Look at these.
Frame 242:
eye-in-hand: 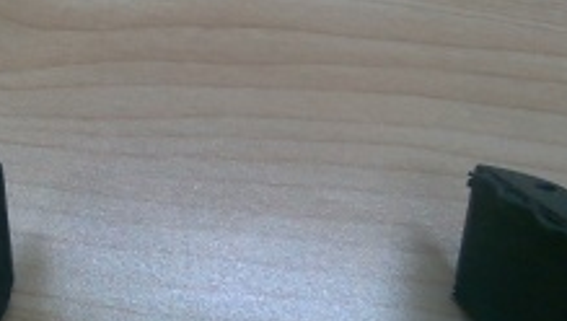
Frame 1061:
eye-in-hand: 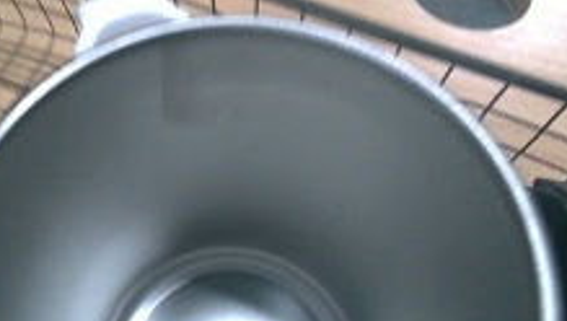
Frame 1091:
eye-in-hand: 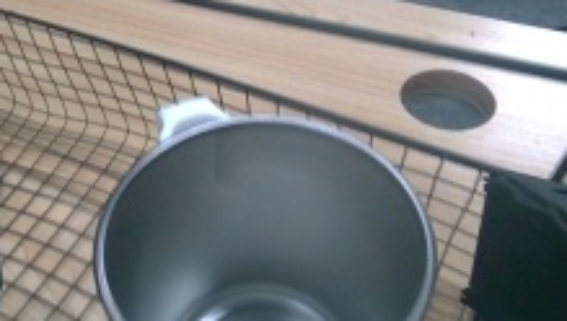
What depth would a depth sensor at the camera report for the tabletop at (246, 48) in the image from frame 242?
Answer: The tabletop at (246, 48) in the image from frame 242 lies at roughly 0.130 metres from the camera.
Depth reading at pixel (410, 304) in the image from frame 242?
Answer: The range from the camera to pixel (410, 304) in the image from frame 242 is 0.108 metres.
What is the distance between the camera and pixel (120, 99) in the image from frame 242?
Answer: Along the camera's viewing axis, pixel (120, 99) in the image from frame 242 is 0.119 metres out.
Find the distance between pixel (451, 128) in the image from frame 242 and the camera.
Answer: The picture puts pixel (451, 128) in the image from frame 242 at a depth of 0.128 metres.
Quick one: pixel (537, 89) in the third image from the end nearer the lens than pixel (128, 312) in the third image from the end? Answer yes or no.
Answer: No.
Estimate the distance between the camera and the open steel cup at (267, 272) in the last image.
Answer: The range from the camera to the open steel cup at (267, 272) in the last image is 0.220 metres.
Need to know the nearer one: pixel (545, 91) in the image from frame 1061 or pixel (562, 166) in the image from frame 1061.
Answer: Checking pixel (545, 91) in the image from frame 1061 against pixel (562, 166) in the image from frame 1061, the one with less depth is pixel (545, 91) in the image from frame 1061.
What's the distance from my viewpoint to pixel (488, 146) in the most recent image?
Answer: The depth of pixel (488, 146) in the most recent image is 0.313 metres.
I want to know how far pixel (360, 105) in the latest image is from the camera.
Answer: In camera coordinates, pixel (360, 105) in the latest image has a depth of 0.331 metres.
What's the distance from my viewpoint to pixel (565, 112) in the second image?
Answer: The depth of pixel (565, 112) in the second image is 0.228 metres.
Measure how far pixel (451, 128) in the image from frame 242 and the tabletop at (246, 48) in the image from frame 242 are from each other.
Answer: A straight line from pixel (451, 128) in the image from frame 242 to the tabletop at (246, 48) in the image from frame 242 would be 0.048 metres long.
